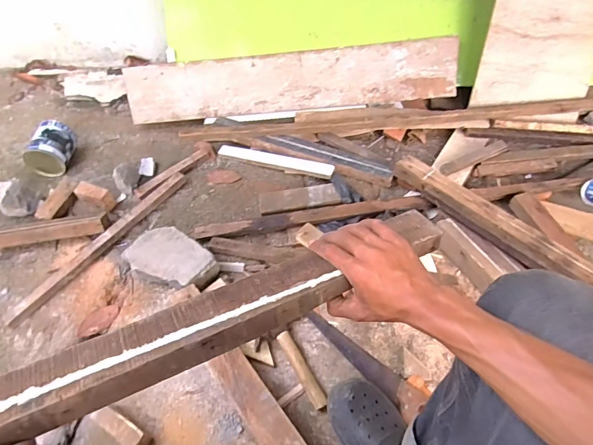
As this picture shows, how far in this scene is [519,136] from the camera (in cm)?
117.5

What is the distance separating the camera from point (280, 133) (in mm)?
1198

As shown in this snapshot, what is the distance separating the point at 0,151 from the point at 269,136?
35.03 inches

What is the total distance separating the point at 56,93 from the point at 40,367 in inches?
54.58

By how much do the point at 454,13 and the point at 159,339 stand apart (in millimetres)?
1190

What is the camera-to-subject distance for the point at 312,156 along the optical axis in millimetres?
1152

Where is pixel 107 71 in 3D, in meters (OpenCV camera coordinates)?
(-0.707, -0.565, 1.520)

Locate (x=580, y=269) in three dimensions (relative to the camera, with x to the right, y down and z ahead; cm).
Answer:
(60.2, 10.0, 86.1)

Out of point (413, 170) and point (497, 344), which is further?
point (413, 170)

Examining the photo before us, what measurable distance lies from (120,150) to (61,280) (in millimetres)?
468

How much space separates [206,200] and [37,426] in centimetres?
82.5

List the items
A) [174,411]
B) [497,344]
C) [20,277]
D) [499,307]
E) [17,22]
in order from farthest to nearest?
[17,22]
[20,277]
[174,411]
[499,307]
[497,344]

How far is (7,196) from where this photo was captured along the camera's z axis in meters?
1.084

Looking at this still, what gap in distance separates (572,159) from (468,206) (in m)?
0.414

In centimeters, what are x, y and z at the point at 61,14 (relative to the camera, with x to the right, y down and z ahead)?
(-85.4, -75.5, 147.6)

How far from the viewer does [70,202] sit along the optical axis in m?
1.168

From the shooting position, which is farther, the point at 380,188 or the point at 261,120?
the point at 261,120

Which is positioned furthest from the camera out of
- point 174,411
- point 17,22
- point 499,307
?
point 17,22

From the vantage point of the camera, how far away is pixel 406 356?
0.871 meters

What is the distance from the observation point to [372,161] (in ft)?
3.668

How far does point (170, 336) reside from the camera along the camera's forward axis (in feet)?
1.318

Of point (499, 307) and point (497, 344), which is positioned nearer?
point (497, 344)

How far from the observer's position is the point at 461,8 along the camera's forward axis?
45.68 inches
